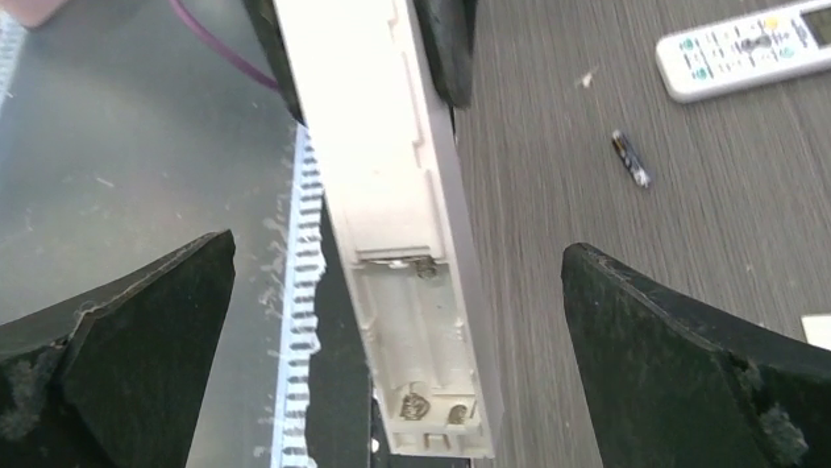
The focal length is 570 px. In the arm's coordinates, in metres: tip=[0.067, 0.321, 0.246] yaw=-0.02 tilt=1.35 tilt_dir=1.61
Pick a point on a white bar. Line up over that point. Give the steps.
White bar: at (377, 114)
Going straight down, the gripper lands at: (394, 249)
Gap right in the image ≈ 0.008 m, ignoring height (the point only appears left of the landing spot because of the viewpoint)
Gap up in the image ≈ 0.016 m
Image right, in the arm's axes = (cos(yaw), sin(yaw)) = (cos(-0.02), sin(-0.02)) = (1.000, -0.020)
Image up, in the arm's axes = (-sin(yaw), cos(yaw)) = (0.020, 1.000)
Move = gap right × image right + gap up × image up = 0.008 × (1.000, -0.020) + 0.016 × (0.020, 1.000) = (0.008, 0.016) m
New position = tip + move = (0.067, 0.321) + (0.008, 0.016) = (0.075, 0.337) m
Distance to move = √(0.008² + 0.016²) = 0.018 m
Lined up before the move (within 0.02 m)? 0.018 < 0.02, so yes
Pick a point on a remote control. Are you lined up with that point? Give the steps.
Remote control: at (807, 37)
Going straight down, the gripper lands at: (394, 249)
Gap right in the image ≈ 0.219 m
Gap up in the image ≈ 0.197 m
Image right, in the arm's axes = (cos(yaw), sin(yaw)) = (cos(-0.02), sin(-0.02)) = (1.000, -0.020)
Image up, in the arm's axes = (-sin(yaw), cos(yaw)) = (0.020, 1.000)
Move = gap right × image right + gap up × image up = 0.219 × (1.000, -0.020) + 0.197 × (0.020, 1.000) = (0.223, 0.193) m
New position = tip + move = (0.067, 0.321) + (0.223, 0.193) = (0.290, 0.514) m
Distance to move = √(0.223² + 0.193²) = 0.295 m
Lined up (within 0.02 m)? 0.295 ≥ 0.02, so no
